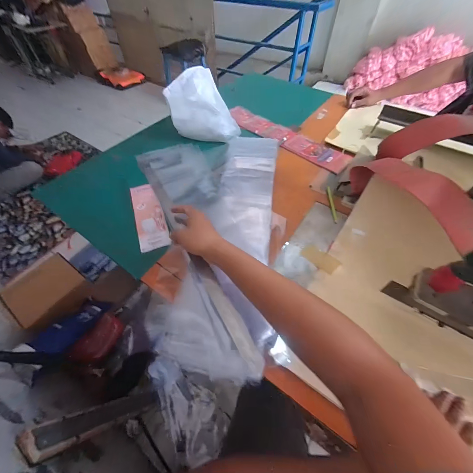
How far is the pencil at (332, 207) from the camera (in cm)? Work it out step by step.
Opposite edges: (327, 186), (335, 223)
Real size parallel to the image plane ≈ 10.4 cm
Size in pixels = √((335 − 327)² + (223 − 186)²) = 38 px
Focal length ≈ 220 px
Distance = focal length × real size ÷ size in pixels = 220 × 10.4 ÷ 38 = 60.2 cm
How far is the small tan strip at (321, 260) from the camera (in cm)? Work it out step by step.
Opposite edges: (303, 248), (336, 269)
Real size parallel to the image plane ≈ 9.1 cm
Size in pixels = √((336 − 303)² + (269 − 248)²) = 39 px
Distance = focal length × real size ÷ size in pixels = 220 × 9.1 ÷ 39 = 51.3 cm
